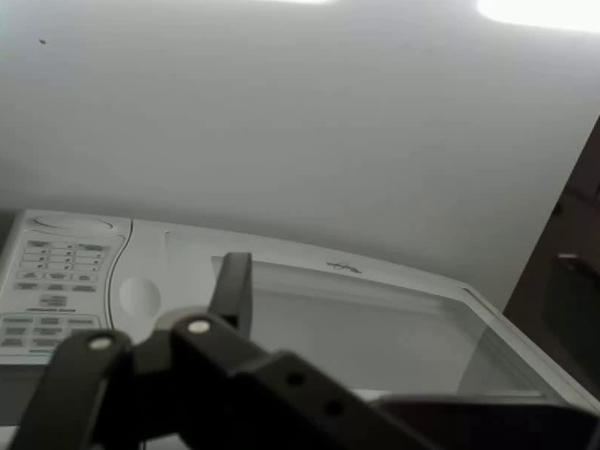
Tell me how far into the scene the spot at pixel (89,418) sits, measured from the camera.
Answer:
88 mm
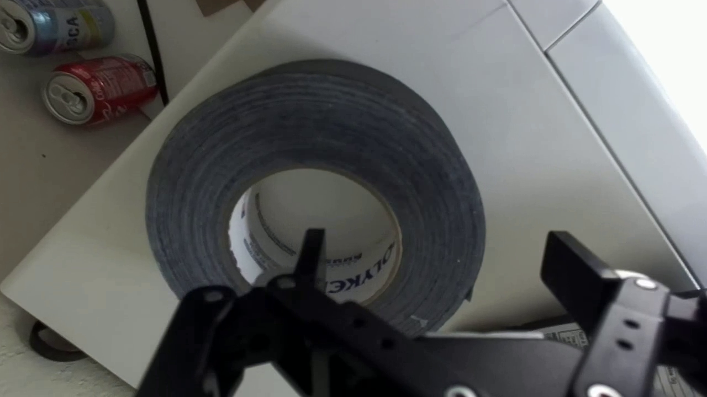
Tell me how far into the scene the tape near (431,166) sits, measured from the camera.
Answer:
164 mm
